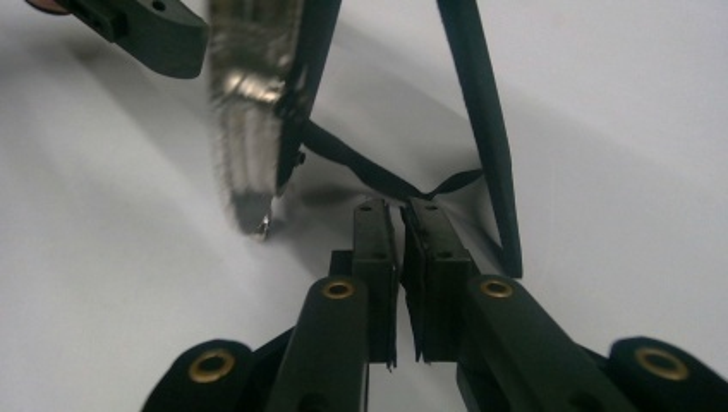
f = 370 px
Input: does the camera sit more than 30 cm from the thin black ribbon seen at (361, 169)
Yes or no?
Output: no
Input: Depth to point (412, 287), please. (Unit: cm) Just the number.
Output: 8.6
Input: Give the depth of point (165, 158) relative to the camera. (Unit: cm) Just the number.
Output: 16.7
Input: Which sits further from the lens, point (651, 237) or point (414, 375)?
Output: point (651, 237)
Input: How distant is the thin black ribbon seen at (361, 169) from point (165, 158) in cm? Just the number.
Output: 8.8
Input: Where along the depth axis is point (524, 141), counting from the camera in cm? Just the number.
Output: 17.6
